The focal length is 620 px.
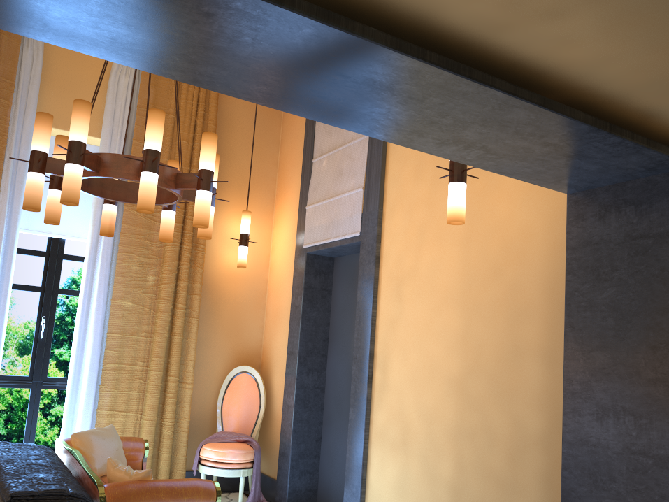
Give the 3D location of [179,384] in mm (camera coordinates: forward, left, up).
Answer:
(5357, 1347, -1163)

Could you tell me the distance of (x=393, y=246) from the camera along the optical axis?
14.3 feet

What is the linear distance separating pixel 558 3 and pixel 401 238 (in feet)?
9.17

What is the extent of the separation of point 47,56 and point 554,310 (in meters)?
4.53

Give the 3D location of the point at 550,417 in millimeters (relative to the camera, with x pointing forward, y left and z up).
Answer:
(3008, -1058, -813)

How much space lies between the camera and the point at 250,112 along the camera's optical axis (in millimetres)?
6157

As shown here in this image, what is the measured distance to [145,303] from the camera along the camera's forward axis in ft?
17.4

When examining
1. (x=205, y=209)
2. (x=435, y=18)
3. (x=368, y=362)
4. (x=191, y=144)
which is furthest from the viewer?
(x=191, y=144)

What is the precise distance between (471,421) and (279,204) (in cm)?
328

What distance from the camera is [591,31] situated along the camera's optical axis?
5.44ft

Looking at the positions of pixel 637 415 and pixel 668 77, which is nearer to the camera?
pixel 668 77

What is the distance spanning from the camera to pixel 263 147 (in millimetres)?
6192

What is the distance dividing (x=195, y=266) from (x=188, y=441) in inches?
61.7

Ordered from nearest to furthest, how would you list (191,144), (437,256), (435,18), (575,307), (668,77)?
(435,18) < (668,77) < (575,307) < (437,256) < (191,144)

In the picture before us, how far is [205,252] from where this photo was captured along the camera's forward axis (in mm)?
5568

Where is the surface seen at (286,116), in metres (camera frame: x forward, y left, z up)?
(6.26, 0.48, 1.35)

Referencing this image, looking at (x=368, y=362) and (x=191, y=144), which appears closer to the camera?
(x=368, y=362)

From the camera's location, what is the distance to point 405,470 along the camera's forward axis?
3.88m

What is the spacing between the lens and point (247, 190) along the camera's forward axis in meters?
6.05

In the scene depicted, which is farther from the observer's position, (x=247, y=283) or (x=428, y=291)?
(x=247, y=283)

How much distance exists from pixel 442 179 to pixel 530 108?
2.05 metres

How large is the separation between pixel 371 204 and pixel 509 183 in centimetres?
133

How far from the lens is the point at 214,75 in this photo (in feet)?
6.16
